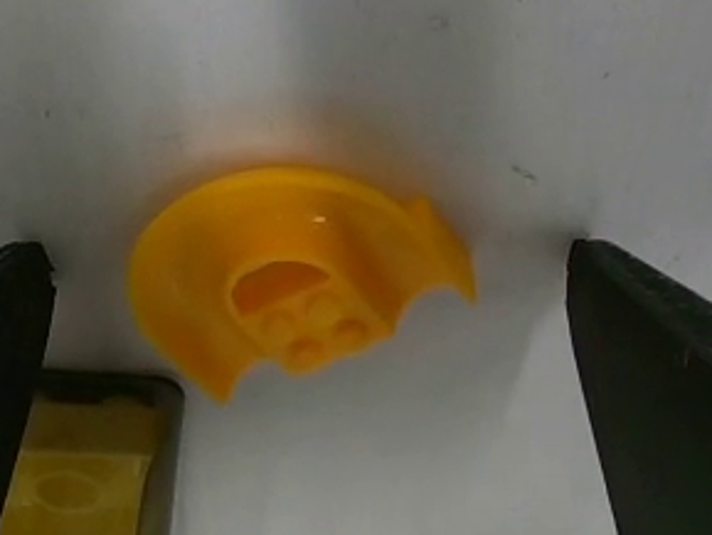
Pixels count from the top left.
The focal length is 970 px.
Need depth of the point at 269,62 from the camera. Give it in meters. That's 0.124 m.
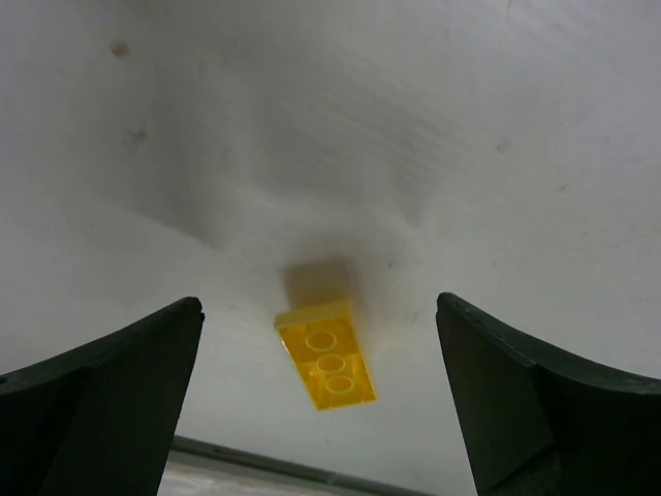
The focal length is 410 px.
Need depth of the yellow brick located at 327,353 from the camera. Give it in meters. That's 0.184 m.
